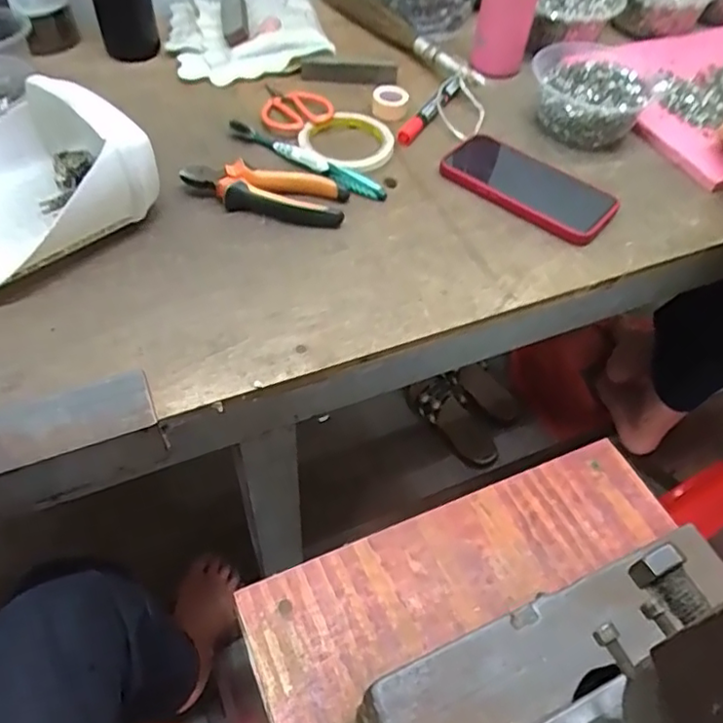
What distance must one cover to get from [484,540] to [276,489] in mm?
250

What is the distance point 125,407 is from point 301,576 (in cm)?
16.4

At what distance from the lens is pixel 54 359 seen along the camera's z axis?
44.5 cm

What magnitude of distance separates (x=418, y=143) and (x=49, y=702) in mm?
596

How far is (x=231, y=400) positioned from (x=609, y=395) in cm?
88.5

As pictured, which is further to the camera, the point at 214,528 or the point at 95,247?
the point at 214,528

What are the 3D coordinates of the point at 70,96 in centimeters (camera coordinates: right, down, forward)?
(-26.4, -24.0, 55.2)

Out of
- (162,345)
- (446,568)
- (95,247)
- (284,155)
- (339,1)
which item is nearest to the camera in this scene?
(446,568)

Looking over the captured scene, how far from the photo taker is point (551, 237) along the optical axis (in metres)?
0.555

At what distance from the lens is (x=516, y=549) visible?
414 millimetres

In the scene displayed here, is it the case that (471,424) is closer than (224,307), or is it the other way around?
(224,307)

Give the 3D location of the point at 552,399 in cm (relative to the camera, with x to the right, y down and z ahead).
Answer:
(37.3, 7.3, 118.3)

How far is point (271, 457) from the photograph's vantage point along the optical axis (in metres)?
0.549

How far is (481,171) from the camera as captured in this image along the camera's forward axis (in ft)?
2.725

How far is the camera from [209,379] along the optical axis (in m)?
0.442

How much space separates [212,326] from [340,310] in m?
0.101

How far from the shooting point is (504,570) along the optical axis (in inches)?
16.01

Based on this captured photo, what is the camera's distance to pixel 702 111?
671mm

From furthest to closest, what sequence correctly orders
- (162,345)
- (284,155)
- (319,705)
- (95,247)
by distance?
(284,155)
(95,247)
(162,345)
(319,705)

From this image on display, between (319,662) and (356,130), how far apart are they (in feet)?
1.655

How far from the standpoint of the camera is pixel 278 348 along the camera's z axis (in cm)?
46.6

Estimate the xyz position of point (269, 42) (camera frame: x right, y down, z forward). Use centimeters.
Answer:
(-10.5, -36.2, 68.9)
